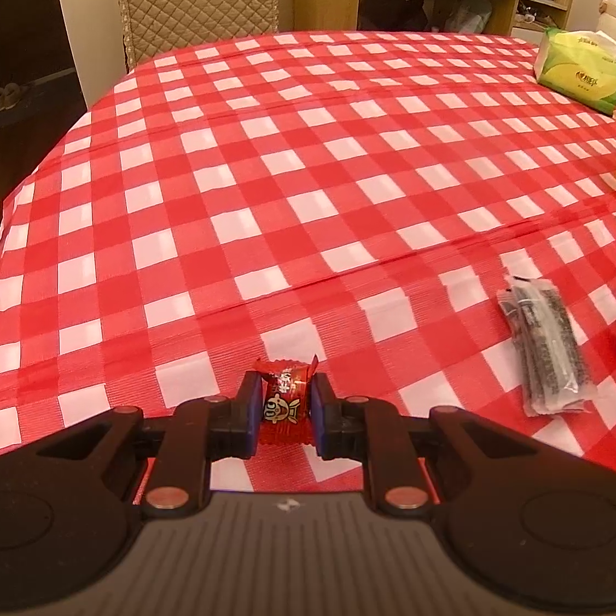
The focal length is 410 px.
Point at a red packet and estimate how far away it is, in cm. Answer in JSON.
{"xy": [287, 410], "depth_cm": 13.5}
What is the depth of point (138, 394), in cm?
18.8
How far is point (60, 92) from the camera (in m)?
2.10
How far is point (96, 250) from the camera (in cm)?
25.4
